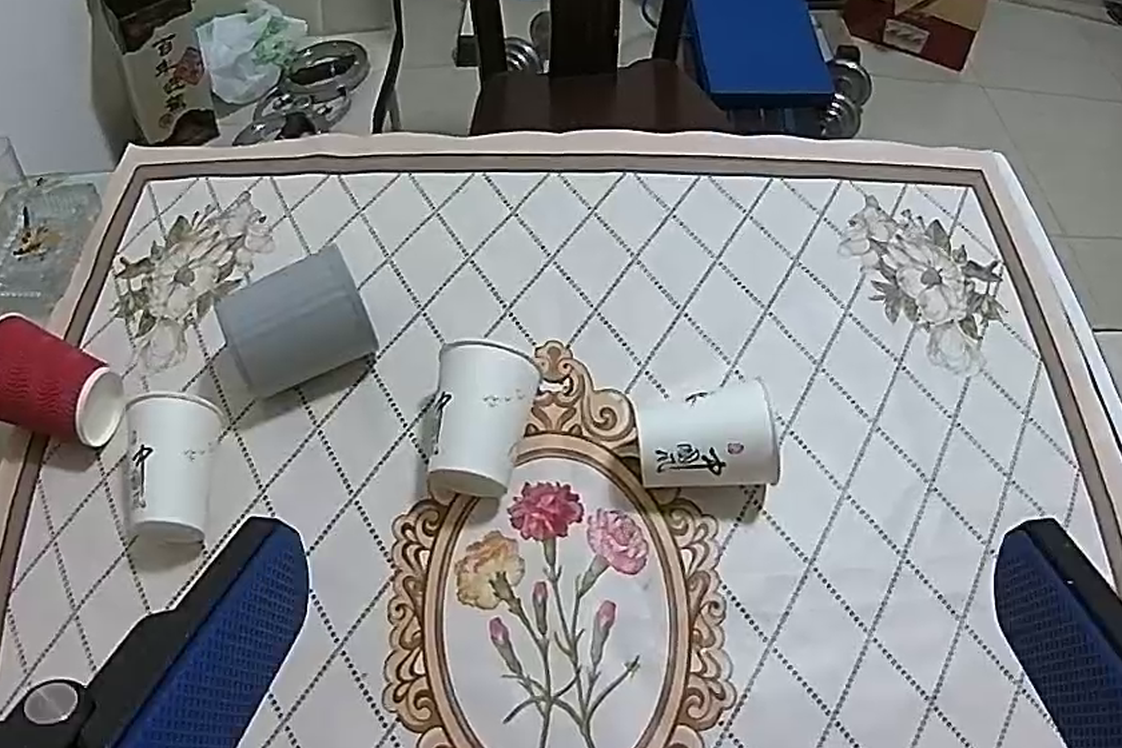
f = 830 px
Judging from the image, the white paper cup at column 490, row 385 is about 10.0 cm long.
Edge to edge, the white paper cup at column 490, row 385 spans 5.7 cm.
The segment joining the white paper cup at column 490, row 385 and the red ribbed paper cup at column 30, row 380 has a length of 34.5 cm.
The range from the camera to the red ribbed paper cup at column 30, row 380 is 46.3 cm.
